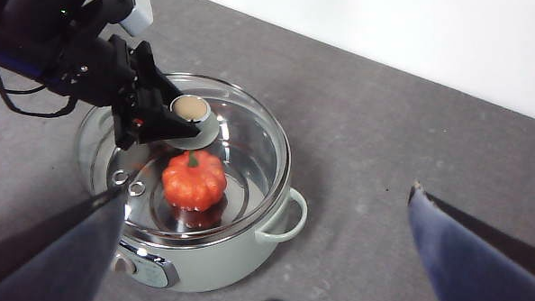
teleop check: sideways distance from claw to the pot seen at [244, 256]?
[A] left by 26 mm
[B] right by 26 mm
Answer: A
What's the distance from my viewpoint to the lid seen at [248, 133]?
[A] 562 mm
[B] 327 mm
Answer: A
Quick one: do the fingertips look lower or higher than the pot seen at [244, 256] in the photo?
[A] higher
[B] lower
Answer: A
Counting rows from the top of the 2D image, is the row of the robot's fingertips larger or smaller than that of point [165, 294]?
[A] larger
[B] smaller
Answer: B
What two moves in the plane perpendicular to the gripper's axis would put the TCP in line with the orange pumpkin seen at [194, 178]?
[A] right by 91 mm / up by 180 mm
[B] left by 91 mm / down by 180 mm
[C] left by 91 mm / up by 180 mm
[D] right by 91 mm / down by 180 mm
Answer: B
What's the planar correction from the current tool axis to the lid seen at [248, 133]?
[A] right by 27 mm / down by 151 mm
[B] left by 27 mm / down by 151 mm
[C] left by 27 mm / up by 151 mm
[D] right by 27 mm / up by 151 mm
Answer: B
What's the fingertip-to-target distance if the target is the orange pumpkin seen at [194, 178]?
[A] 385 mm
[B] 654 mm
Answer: A
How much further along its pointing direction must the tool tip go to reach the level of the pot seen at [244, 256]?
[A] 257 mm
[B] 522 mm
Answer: A
